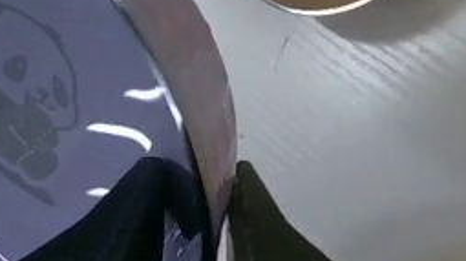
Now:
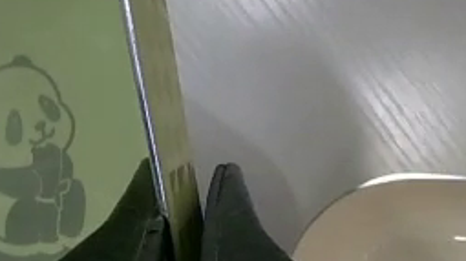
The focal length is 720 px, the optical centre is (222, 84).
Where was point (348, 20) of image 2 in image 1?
[302, 149]
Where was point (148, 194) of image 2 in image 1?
on the gripper
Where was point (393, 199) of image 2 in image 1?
out of view
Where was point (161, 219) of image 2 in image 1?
on the gripper
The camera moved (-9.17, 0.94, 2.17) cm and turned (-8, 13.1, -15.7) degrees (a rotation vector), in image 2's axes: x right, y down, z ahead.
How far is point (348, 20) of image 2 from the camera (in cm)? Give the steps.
In image 1: (302, 149)
Lens distortion: small
With the camera's turn undone = (302, 149) rotated by (8, -13.1, 15.7) degrees = (132, 46)
Parallax in x = 132 - 348 = -216 px
Pixels from centre = 132 - 222 = -90 px
Depth = (focal length * move right - pixels from centre * move ahead) / parallax = (720 * (-9.17) - (-90) * 2.17) / (-216) = (-6602.4 - (-195.3)) / (-216) = -6407.1 / (-216) = 29.7 cm
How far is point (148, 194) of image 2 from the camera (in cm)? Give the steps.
In image 1: it moves with the camera, so can't triangulate
Depth by eye ~ 12.0 cm
